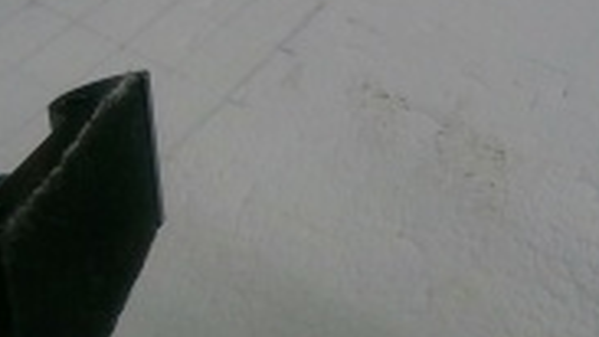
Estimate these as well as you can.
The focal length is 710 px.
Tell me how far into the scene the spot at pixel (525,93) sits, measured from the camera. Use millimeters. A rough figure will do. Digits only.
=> 189
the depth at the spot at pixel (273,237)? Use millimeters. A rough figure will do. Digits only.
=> 166
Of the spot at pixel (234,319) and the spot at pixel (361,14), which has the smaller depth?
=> spot at pixel (234,319)
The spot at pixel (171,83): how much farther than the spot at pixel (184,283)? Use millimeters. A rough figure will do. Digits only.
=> 38
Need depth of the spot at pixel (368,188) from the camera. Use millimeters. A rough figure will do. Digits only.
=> 173
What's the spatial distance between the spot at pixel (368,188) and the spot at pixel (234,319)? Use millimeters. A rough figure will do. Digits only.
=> 44
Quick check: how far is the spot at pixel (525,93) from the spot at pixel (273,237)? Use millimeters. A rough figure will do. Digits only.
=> 79
